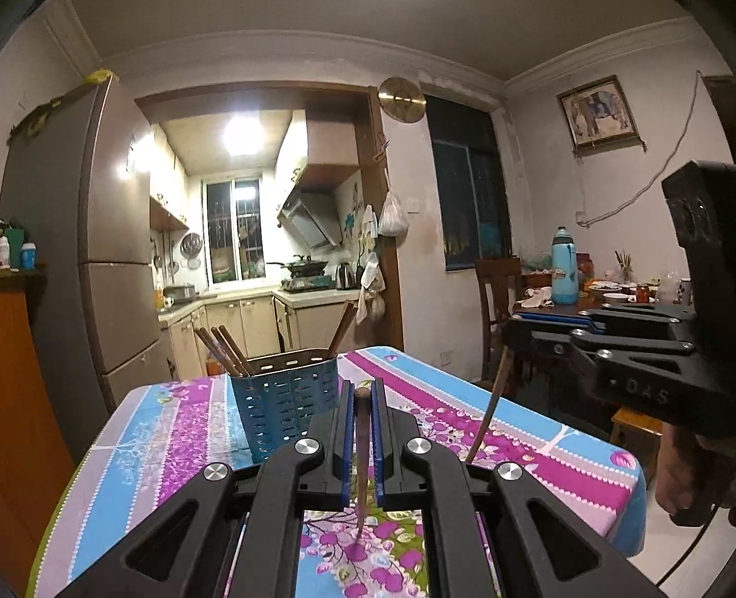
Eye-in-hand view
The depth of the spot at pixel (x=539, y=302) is 119.6 centimeters.
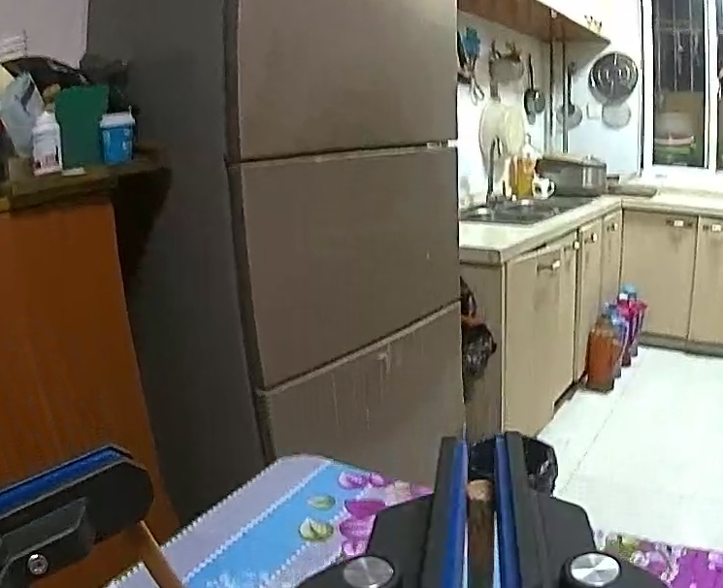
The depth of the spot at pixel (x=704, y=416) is 211.3 centimeters.
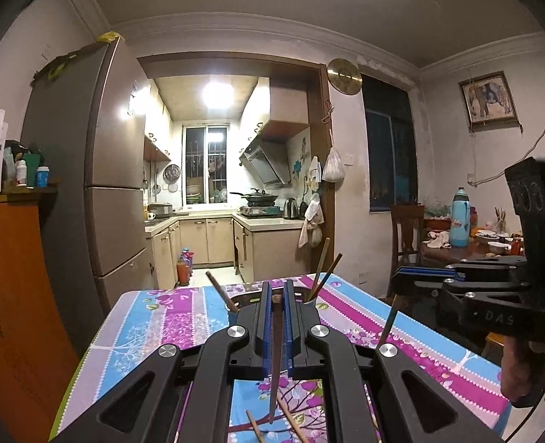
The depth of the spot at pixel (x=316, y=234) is 168.1 centimeters.
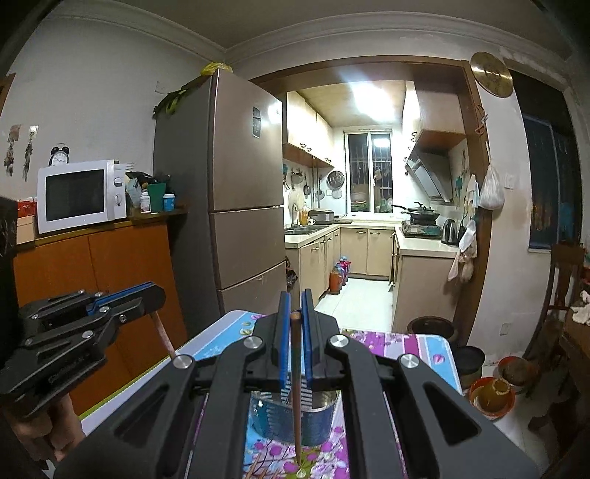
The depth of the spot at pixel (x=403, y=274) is 150.9 centimeters.
